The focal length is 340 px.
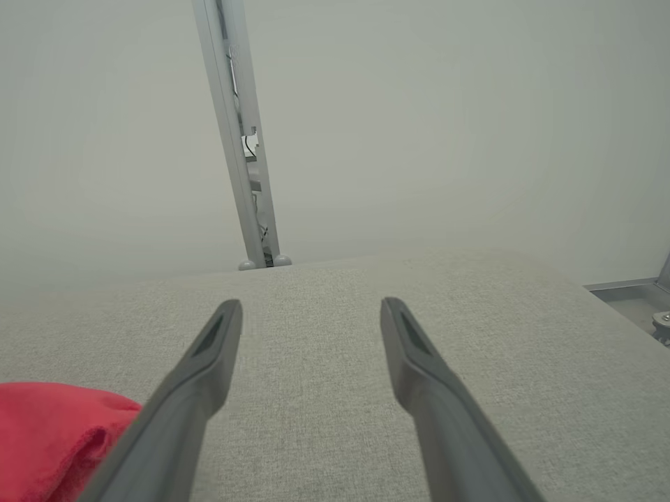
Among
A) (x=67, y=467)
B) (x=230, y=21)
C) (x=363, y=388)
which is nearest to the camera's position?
(x=67, y=467)

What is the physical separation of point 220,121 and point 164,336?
1.453ft

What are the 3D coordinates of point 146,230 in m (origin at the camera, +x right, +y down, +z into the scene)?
(-0.385, -0.042, 0.673)

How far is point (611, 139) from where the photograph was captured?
0.72m

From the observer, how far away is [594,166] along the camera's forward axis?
740 mm

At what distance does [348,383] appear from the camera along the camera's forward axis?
251 mm

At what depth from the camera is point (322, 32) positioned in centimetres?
58.3

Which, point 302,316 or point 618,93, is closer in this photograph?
point 302,316

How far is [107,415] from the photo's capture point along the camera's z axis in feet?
0.44

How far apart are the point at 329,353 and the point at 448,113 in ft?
1.80

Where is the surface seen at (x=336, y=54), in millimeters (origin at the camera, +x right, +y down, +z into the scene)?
(1, -327, 600)

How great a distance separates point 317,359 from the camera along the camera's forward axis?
0.27 m

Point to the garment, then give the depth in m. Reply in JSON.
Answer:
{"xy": [0, 439], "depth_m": 0.136}

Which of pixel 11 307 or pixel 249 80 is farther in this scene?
pixel 249 80

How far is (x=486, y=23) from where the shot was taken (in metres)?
0.61

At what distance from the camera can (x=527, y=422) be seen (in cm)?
22.3

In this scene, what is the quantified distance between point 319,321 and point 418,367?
249 mm

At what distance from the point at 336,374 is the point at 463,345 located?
0.11m
